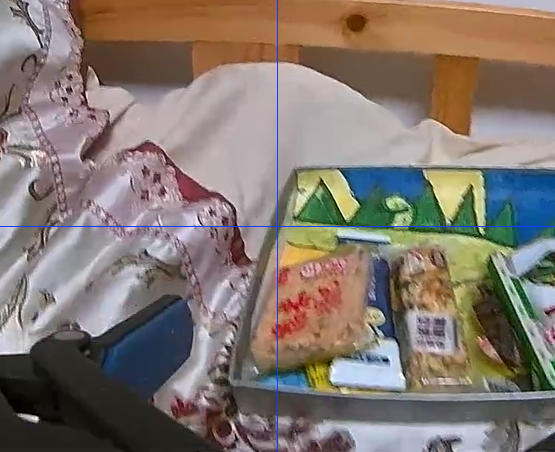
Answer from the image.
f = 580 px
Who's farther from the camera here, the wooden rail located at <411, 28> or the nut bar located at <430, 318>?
The wooden rail
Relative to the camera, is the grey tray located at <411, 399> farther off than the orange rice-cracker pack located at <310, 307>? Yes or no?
No
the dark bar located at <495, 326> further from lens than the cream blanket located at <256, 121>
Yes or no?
No
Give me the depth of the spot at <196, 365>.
37.9 centimeters
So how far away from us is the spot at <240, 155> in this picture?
51.9 centimeters
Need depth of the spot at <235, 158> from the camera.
51.7 centimeters
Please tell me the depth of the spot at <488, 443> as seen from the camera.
31.1 centimeters
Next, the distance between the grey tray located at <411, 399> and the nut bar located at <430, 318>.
6.5 centimeters
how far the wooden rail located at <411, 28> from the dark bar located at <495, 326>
32.4 centimeters
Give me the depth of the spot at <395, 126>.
55.7 centimeters
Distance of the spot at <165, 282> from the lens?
39.4 centimeters
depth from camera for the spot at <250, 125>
53.1 centimeters
